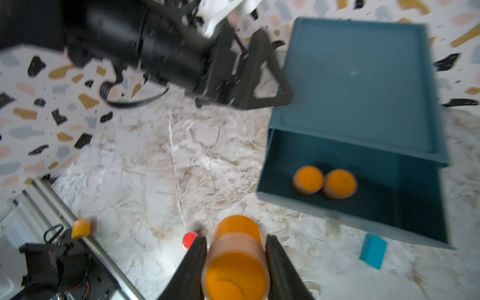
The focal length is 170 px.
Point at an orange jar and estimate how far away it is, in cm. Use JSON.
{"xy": [235, 277], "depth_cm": 7.0}
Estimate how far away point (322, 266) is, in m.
0.334
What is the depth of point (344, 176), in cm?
21.2
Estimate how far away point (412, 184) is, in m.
0.208
